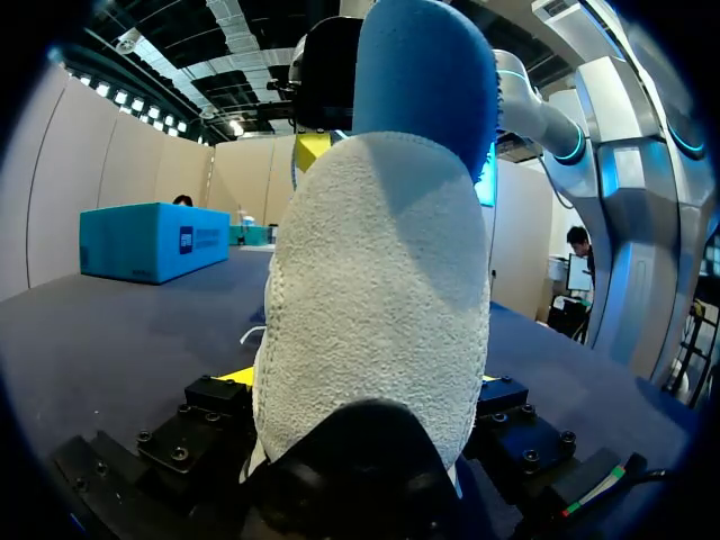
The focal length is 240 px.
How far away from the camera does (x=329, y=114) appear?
6.15 inches

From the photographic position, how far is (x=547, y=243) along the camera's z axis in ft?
6.829

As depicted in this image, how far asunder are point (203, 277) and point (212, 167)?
2.617 m

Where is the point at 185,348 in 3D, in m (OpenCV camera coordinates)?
(-0.148, 0.062, 0.158)

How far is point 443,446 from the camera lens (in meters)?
0.045

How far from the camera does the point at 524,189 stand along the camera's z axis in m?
2.008

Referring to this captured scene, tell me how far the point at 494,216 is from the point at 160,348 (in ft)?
8.518

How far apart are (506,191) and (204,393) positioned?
272.4 centimetres

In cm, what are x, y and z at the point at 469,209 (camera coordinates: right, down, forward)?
(2.9, -1.7, 5.6)

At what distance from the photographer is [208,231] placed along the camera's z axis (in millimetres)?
497

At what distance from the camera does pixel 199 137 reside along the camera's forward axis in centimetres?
402.9

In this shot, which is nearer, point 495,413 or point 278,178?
point 495,413

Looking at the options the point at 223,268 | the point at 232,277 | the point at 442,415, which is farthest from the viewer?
the point at 223,268

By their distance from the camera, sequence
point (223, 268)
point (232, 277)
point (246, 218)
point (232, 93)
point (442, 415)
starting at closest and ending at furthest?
point (442, 415), point (232, 277), point (223, 268), point (246, 218), point (232, 93)

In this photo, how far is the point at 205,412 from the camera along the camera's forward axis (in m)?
0.057

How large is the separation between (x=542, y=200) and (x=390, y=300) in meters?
2.981

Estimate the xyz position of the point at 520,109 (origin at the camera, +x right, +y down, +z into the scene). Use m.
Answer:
(0.302, -0.308, 0.281)

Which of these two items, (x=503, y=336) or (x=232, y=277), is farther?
(x=232, y=277)

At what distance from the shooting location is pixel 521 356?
0.204m

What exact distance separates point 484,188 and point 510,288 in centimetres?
134.8

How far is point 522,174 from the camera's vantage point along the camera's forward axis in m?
1.983

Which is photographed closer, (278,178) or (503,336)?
(503,336)

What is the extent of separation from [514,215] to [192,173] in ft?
11.649
